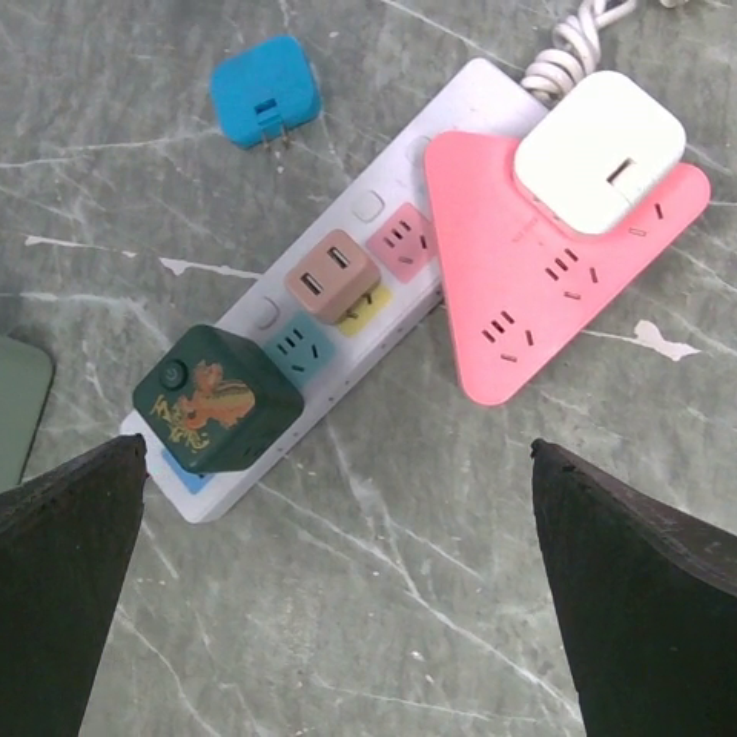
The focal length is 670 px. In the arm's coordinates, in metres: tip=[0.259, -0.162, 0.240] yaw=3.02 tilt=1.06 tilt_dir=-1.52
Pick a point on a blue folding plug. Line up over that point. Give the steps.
Blue folding plug: pixel (263, 83)
Where the gripper would land: (472, 464)
Error right in the picture: about -0.124 m
Error up in the picture: about 0.233 m
Picture right, in the arm's axes = (cos(yaw), sin(yaw)) = (cos(3.02), sin(3.02)) = (-0.993, 0.121)
Picture up, in the arm's axes = (-sin(yaw), cos(yaw)) = (-0.121, -0.993)
Move = error right * picture right + error up * picture up = -0.124 * (-0.993, 0.121) + 0.233 * (-0.121, -0.993) = (0.095, -0.246) m
New position = tip + move = (0.259, -0.162) + (0.095, -0.246) = (0.354, -0.408) m
Length of the move = sqrt(0.095^2 + (-0.246)^2) = 0.264 m
Lined up before the move (within 0.02 m)? 0.264 >= 0.02, so no
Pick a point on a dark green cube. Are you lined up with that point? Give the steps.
Dark green cube: pixel (218, 403)
Where the gripper would land: (472, 464)
Error right in the picture: about -0.107 m
Error up in the picture: about 0.026 m
Picture right, in the arm's axes = (cos(yaw), sin(yaw)) = (cos(3.02), sin(3.02)) = (-0.993, 0.121)
Picture up, in the arm's axes = (-sin(yaw), cos(yaw)) = (-0.121, -0.993)
Move = error right * picture right + error up * picture up = -0.107 * (-0.993, 0.121) + 0.026 * (-0.121, -0.993) = (0.103, -0.039) m
New position = tip + move = (0.259, -0.162) + (0.103, -0.039) = (0.362, -0.201) m
Length of the move = sqrt(0.103^2 + (-0.039)^2) = 0.110 m
Lined up (within 0.02 m)? 0.110 >= 0.02, so no
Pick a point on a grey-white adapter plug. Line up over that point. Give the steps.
Grey-white adapter plug: pixel (602, 149)
Where the gripper would land: (472, 464)
Error right in the picture: about 0.070 m
Error up in the picture: about 0.137 m
Picture right, in the arm's axes = (cos(yaw), sin(yaw)) = (cos(3.02), sin(3.02)) = (-0.993, 0.121)
Picture up, in the arm's axes = (-sin(yaw), cos(yaw)) = (-0.121, -0.993)
Move = error right * picture right + error up * picture up = 0.070 * (-0.993, 0.121) + 0.137 * (-0.121, -0.993) = (-0.086, -0.128) m
New position = tip + move = (0.259, -0.162) + (-0.086, -0.128) = (0.173, -0.290) m
Length of the move = sqrt((-0.086)^2 + (-0.128)^2) = 0.154 m
Lined up before the move (within 0.02 m)? 0.154 >= 0.02, so no
